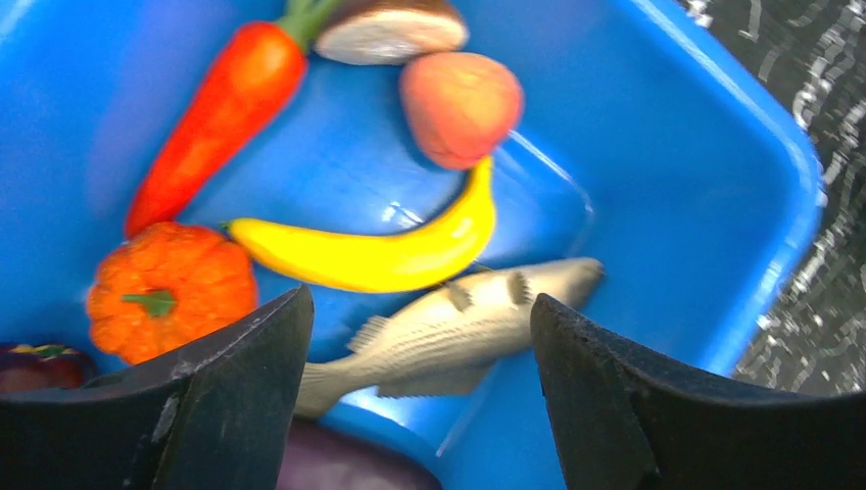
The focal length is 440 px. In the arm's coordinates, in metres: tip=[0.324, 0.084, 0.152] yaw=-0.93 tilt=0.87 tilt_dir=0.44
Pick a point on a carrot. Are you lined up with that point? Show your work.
Carrot: at (256, 71)
Where the gripper would land if lowered straight down: (382, 277)
Gap right in the image ≈ -0.066 m
Gap up in the image ≈ 0.108 m
Image right, in the arm's axes = (cos(yaw), sin(yaw)) = (cos(-0.93), sin(-0.93)) = (0.598, -0.802)
Image up, in the arm's axes = (-sin(yaw), cos(yaw)) = (0.802, 0.598)
Move = gap right × image right + gap up × image up = -0.066 × (0.598, -0.802) + 0.108 × (0.802, 0.598) = (0.047, 0.118) m
Target = tip + move = (0.324, 0.084) + (0.047, 0.118) = (0.371, 0.202) m
Length of the move = √(0.047² + 0.118²) = 0.127 m
Lined up (within 0.02 m)? 0.127 ≥ 0.02, so no
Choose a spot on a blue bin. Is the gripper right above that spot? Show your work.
Blue bin: at (657, 179)
Where the gripper would land if lowered straight down: (382, 277)
Gap right in the image ≈ 0.157 m
Gap up in the image ≈ 0.057 m
Image right, in the arm's axes = (cos(yaw), sin(yaw)) = (cos(-0.93), sin(-0.93)) = (0.598, -0.802)
Image up, in the arm's axes = (-sin(yaw), cos(yaw)) = (0.802, 0.598)
Move = gap right × image right + gap up × image up = 0.157 × (0.598, -0.802) + 0.057 × (0.802, 0.598) = (0.140, -0.092) m
Target = tip + move = (0.324, 0.084) + (0.140, -0.092) = (0.464, -0.008) m
Length of the move = √(0.140² + (-0.092)²) = 0.168 m
Lined up (within 0.02 m)? 0.168 ≥ 0.02, so no
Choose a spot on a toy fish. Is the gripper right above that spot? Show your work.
Toy fish: at (428, 351)
Where the gripper would land if lowered straight down: (382, 277)
Gap right in the image ≈ 0.027 m
Gap up in the image ≈ -0.044 m
Image right, in the arm's axes = (cos(yaw), sin(yaw)) = (cos(-0.93), sin(-0.93)) = (0.598, -0.802)
Image up, in the arm's axes = (-sin(yaw), cos(yaw)) = (0.802, 0.598)
Move = gap right × image right + gap up × image up = 0.027 × (0.598, -0.802) + (-0.044) × (0.802, 0.598) = (-0.019, -0.048) m
Target = tip + move = (0.324, 0.084) + (-0.019, -0.048) = (0.305, 0.036) m
Length of the move = √((-0.019)² + (-0.048)²) = 0.052 m
Lined up (within 0.02 m)? 0.052 ≥ 0.02, so no
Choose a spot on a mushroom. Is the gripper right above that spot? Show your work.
Mushroom: at (377, 31)
Where the gripper would land if lowered straight down: (382, 277)
Gap right in the image ≈ -0.006 m
Gap up in the image ≈ 0.122 m
Image right, in the arm's axes = (cos(yaw), sin(yaw)) = (cos(-0.93), sin(-0.93)) = (0.598, -0.802)
Image up, in the arm's axes = (-sin(yaw), cos(yaw)) = (0.802, 0.598)
Move = gap right × image right + gap up × image up = -0.006 × (0.598, -0.802) + 0.122 × (0.802, 0.598) = (0.094, 0.078) m
Target = tip + move = (0.324, 0.084) + (0.094, 0.078) = (0.418, 0.162) m
Length of the move = √(0.094² + 0.078²) = 0.122 m
Lined up (within 0.02 m)? 0.122 ≥ 0.02, so no
